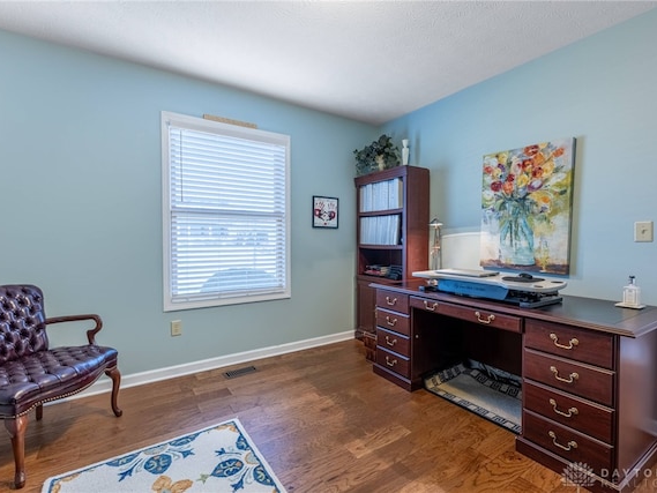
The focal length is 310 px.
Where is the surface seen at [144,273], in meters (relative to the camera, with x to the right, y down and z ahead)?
(-1.46, 0.21, 2.44)

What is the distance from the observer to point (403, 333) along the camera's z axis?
95.9 inches

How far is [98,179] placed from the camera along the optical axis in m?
2.25

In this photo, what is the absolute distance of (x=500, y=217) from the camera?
99.9 inches

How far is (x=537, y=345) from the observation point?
65.1 inches

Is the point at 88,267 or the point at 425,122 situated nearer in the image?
the point at 88,267

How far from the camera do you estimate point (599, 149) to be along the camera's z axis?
206 centimetres

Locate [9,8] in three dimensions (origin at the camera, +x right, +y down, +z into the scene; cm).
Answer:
(-187, -139, 178)

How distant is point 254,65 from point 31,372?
2.40 m

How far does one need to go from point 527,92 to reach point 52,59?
11.2ft

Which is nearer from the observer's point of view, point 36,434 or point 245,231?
point 36,434

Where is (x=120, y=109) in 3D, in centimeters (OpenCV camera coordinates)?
(-157, -104, 232)

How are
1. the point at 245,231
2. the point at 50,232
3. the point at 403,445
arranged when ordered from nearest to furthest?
1. the point at 403,445
2. the point at 50,232
3. the point at 245,231

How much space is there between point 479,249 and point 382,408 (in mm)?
1517

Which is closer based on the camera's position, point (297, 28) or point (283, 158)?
point (297, 28)

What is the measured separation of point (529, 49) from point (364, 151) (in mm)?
1591

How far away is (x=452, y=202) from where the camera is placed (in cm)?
295

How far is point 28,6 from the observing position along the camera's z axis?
1.77 m

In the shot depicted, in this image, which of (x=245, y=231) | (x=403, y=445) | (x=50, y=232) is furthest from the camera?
(x=245, y=231)

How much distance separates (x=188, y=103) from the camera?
2585mm

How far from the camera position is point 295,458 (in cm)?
163

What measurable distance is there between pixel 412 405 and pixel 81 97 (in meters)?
3.19

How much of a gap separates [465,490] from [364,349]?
1.83 m
